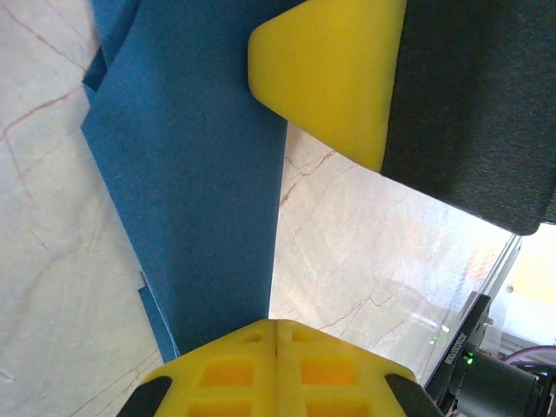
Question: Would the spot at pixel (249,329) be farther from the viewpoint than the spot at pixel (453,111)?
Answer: Yes

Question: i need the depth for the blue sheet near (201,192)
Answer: 7.8 cm

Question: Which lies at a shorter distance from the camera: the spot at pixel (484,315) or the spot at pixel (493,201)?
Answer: The spot at pixel (493,201)

